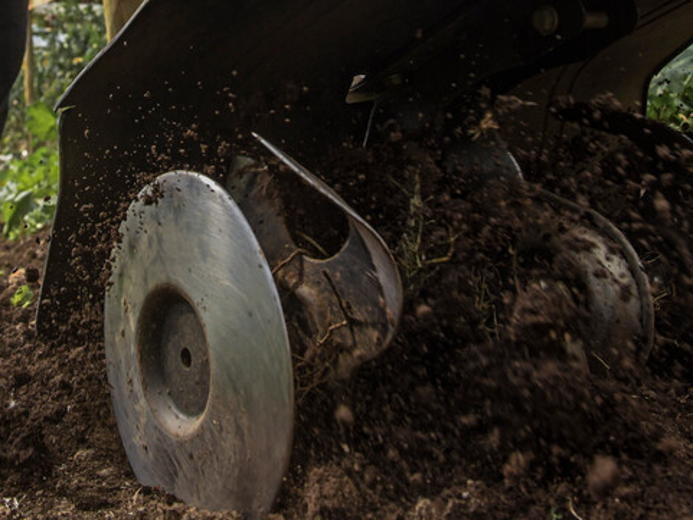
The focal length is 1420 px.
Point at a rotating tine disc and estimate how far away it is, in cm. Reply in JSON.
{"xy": [199, 350], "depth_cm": 134.8}
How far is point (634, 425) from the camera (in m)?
1.27
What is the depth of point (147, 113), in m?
1.49
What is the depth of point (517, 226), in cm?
139.2
